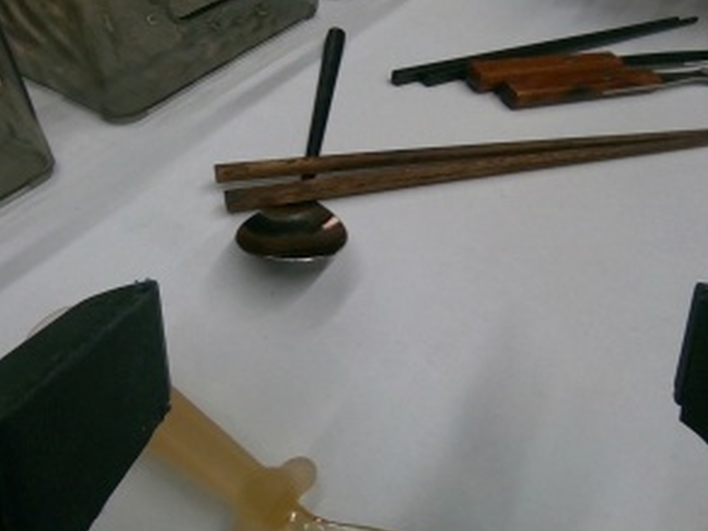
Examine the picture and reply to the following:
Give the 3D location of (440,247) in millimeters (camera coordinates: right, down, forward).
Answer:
(32, -7, 192)

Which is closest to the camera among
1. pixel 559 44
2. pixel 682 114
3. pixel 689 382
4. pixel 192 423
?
pixel 689 382

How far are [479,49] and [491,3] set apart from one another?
0.067 meters

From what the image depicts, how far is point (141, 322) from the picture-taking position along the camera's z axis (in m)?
0.075

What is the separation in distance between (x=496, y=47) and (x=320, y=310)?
21.6 centimetres

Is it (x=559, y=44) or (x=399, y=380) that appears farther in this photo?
(x=559, y=44)

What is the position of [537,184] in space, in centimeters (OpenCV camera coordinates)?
(7.9, -3.5, 22.2)

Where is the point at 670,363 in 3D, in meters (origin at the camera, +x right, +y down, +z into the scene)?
(0.104, 0.032, 0.167)

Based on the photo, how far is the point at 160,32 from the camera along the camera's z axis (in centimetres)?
21.3

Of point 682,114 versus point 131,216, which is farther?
point 682,114

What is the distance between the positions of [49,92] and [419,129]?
161 mm

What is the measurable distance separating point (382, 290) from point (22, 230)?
0.402 feet

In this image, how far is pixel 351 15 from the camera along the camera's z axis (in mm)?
308

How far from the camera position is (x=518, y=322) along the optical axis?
0.173 m

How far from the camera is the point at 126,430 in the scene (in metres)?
0.073

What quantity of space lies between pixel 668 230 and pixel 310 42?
19.9 cm

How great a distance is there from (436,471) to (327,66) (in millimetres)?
204

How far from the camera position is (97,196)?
0.193m

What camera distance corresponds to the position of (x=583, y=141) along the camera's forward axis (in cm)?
23.7

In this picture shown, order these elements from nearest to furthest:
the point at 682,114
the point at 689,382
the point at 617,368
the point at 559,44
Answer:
the point at 689,382 → the point at 617,368 → the point at 682,114 → the point at 559,44

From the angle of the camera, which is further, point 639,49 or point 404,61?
point 639,49

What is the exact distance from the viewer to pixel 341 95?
0.251 meters

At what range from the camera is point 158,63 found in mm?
220
